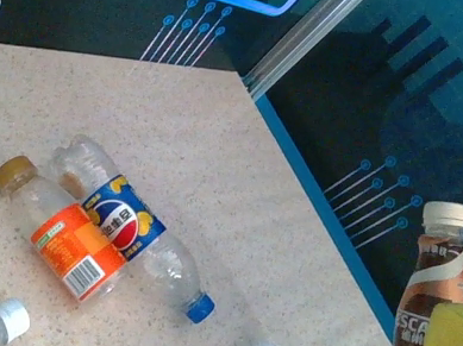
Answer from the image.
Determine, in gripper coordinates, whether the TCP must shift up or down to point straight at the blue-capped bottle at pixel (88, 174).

down

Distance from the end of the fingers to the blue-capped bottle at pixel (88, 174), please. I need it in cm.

about 39.6 cm

